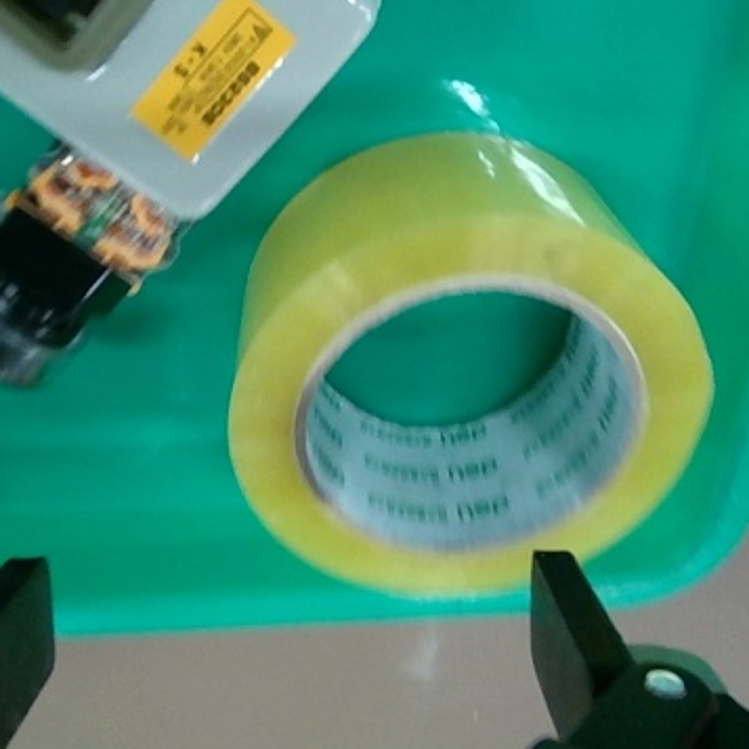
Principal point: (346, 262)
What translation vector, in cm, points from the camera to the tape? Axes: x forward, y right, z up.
(21.9, 2.4, -6.6)
